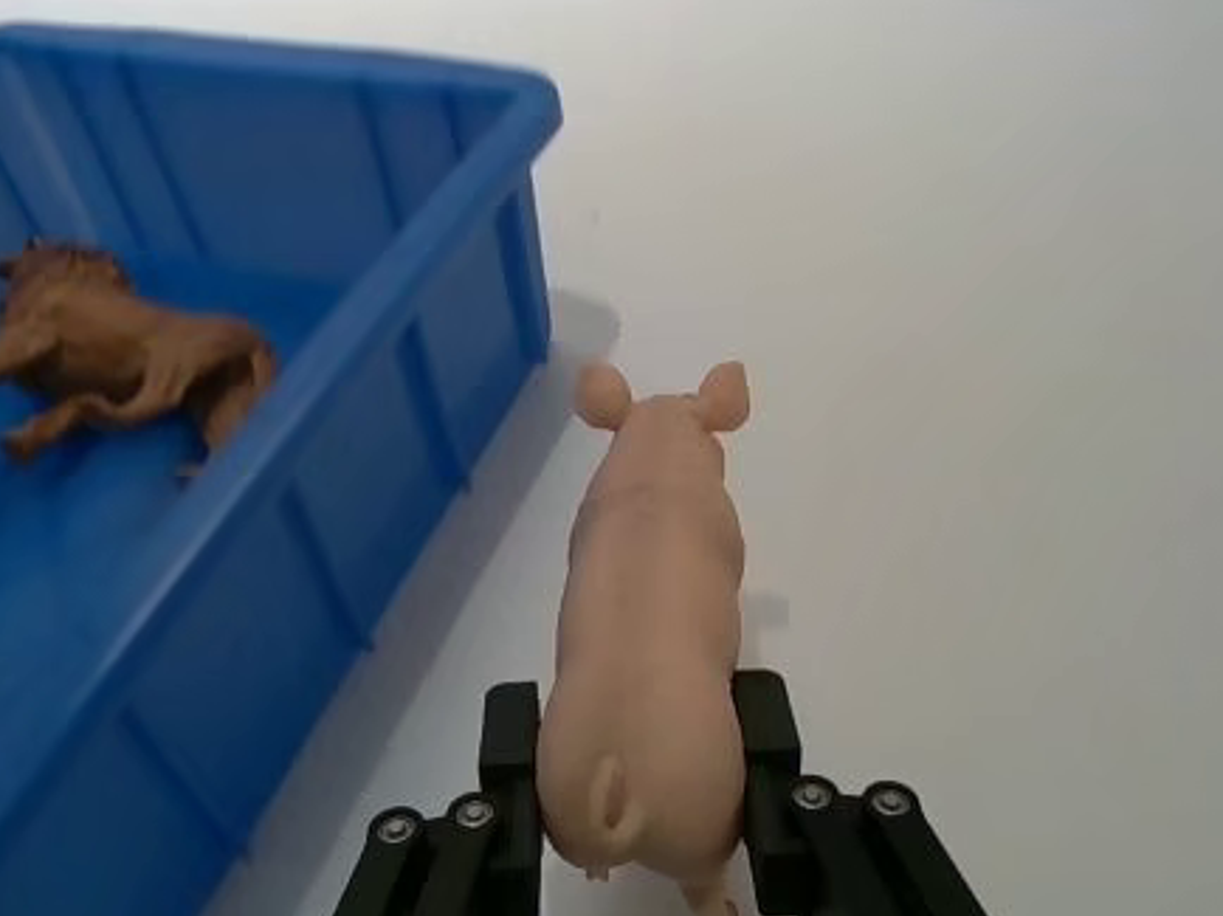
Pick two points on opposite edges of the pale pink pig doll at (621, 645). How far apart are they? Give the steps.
Physical size: about 2.7 cm
Opposite edges: (556, 644), (739, 648)
Size in the image = sqrt((739 - 556)^2 + (648 - 644)^2) = 183 px
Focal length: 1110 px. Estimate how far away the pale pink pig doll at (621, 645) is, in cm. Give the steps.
Depth = focal length * physical size / size in the image = 1110 * 2.7 / 183 = 16.4 cm
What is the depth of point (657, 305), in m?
0.308
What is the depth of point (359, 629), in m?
0.225
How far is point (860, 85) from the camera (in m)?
0.382
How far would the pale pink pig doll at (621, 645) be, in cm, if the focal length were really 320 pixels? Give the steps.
Depth = focal length * physical size / size in the image = 320 * 2.7 / 183 = 4.7 cm
